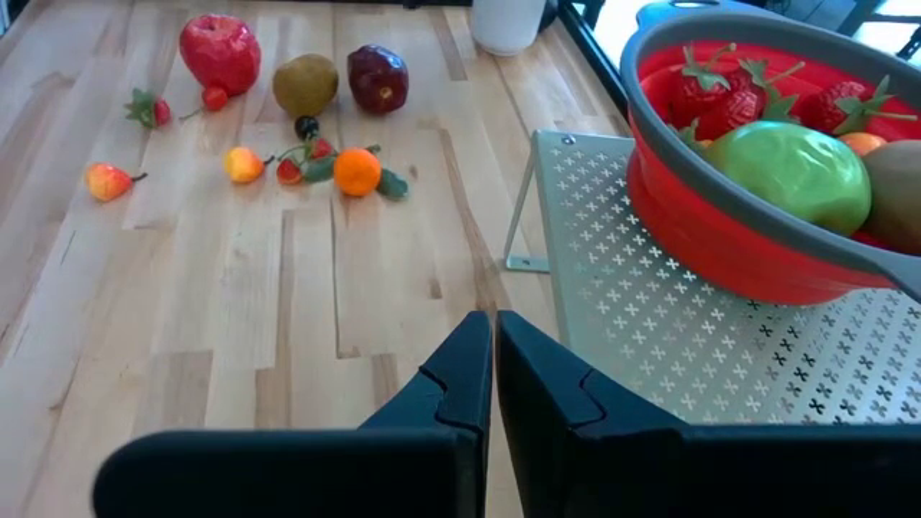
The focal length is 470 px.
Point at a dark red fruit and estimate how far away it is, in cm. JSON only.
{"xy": [379, 74], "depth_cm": 48.6}
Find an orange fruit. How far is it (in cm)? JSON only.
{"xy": [356, 167], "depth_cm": 42.5}
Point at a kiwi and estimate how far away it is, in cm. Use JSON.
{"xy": [305, 79], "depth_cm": 47.7}
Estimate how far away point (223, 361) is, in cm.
33.5
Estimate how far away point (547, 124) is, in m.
0.553
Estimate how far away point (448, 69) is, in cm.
60.1
